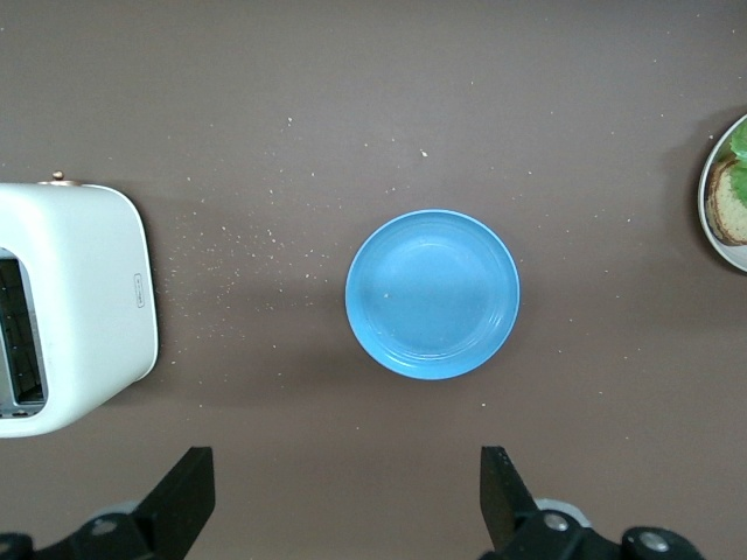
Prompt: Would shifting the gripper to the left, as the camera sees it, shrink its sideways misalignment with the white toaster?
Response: yes

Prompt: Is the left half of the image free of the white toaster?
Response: no

